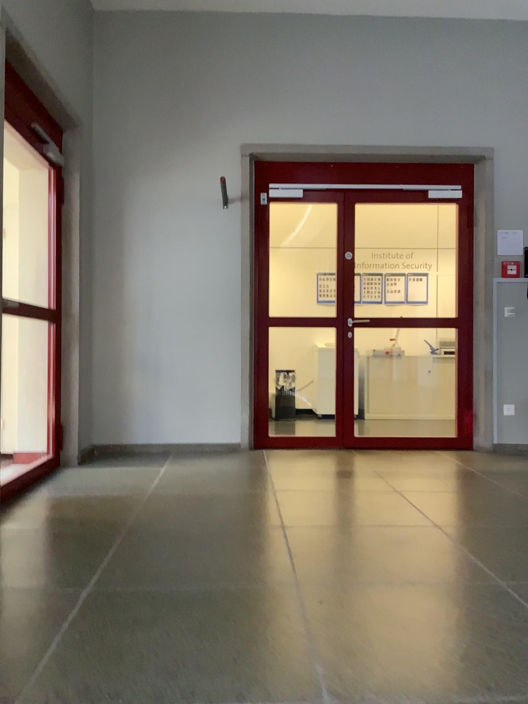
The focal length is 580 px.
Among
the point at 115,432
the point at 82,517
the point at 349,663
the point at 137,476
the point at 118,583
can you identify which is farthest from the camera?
the point at 115,432

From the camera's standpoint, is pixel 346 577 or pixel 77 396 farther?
pixel 77 396

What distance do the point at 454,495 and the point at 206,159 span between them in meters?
3.19

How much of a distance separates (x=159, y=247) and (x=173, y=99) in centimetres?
125

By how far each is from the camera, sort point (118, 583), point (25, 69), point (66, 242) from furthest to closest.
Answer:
1. point (66, 242)
2. point (25, 69)
3. point (118, 583)

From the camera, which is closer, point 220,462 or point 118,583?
point 118,583

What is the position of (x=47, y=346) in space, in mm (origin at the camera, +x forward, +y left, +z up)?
(4113, 1527, -15)

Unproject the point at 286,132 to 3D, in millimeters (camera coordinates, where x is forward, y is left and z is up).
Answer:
(4816, -191, 1756)

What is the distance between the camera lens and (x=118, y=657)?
1.54 m

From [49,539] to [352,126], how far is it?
12.9 feet

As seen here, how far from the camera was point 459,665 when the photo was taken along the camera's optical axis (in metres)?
1.52

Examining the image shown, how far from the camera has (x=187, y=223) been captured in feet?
15.5

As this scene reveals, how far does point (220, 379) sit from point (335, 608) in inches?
118

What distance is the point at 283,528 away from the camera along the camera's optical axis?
265 centimetres

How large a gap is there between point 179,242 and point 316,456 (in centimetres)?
203

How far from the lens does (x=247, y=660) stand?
153 cm

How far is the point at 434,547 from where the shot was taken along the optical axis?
241cm

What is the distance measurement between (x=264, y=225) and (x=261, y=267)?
0.35m

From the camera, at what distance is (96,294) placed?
4.72 metres

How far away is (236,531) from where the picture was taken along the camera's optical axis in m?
2.60

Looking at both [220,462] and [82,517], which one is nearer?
[82,517]

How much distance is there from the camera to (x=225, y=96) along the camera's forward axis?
4.88 metres

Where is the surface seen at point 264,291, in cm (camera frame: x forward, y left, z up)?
(481, -1, 44)
